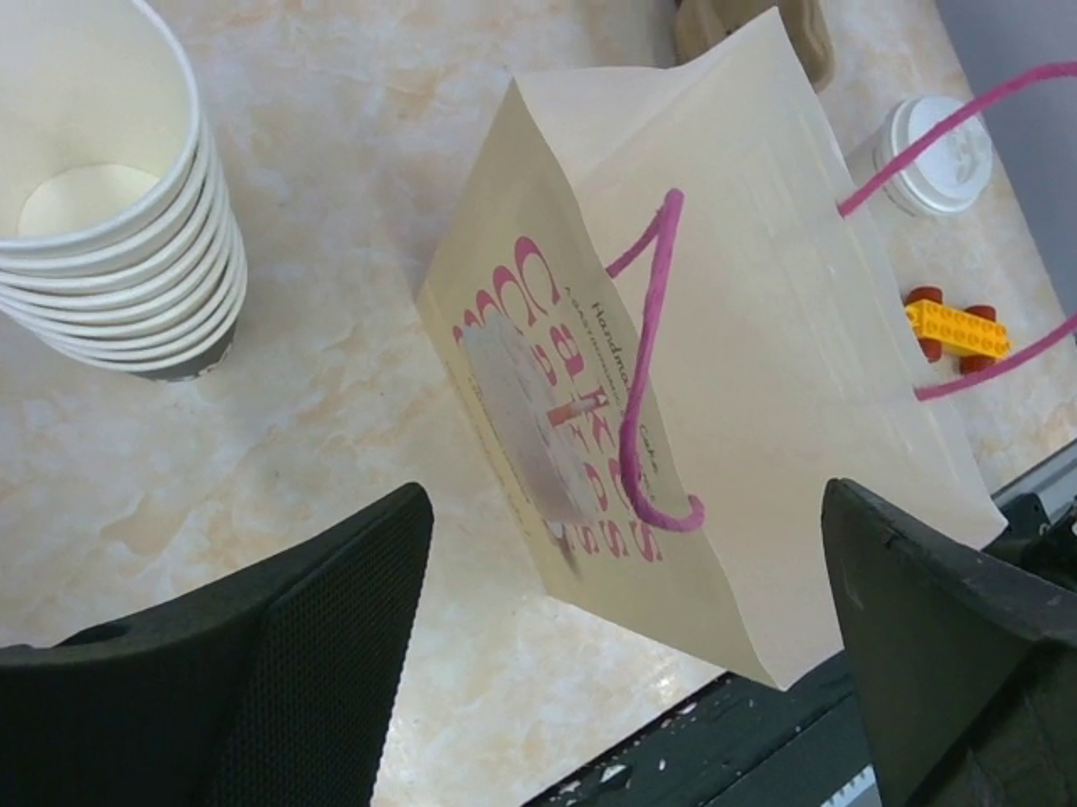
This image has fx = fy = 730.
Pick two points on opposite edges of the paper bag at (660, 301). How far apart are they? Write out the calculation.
Actual span ≈ 20.2 cm
Edge pixels: (560, 72), (819, 662)
Span in the image = √((819 - 560)² + (662 - 72)²) = 644 px
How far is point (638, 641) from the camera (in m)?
0.491
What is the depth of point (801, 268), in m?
0.269
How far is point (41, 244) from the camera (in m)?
0.187
